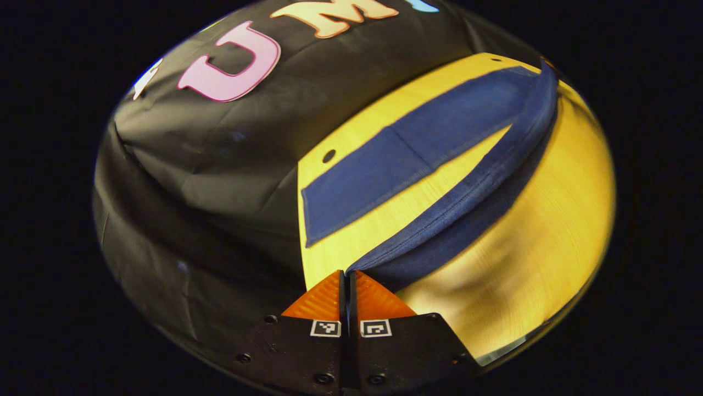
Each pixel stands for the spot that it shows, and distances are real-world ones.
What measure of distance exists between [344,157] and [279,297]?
0.513 meters

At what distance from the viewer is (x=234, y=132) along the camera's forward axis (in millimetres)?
454

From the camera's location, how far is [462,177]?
232 mm

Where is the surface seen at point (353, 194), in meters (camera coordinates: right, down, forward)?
(0.005, -0.017, 0.374)

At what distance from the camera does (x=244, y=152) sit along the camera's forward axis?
0.527 metres

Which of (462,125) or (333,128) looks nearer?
(462,125)

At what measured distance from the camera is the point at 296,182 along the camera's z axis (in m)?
0.714

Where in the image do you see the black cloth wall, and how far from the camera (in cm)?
(212,157), 47.7 cm

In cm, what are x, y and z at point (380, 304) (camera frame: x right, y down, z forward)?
(1.7, 6.8, 8.6)

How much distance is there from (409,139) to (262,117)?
17.75 inches

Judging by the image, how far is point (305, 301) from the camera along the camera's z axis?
8.8 centimetres

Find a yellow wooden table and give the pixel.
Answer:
(527,236)

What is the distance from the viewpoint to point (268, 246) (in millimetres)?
674

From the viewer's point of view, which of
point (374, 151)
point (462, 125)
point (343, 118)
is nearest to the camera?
point (462, 125)

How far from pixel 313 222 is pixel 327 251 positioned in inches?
3.90

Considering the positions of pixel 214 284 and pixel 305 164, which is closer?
pixel 214 284

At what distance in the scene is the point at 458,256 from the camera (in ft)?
0.610

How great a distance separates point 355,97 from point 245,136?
0.402 meters

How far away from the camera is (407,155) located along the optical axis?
1.086 feet
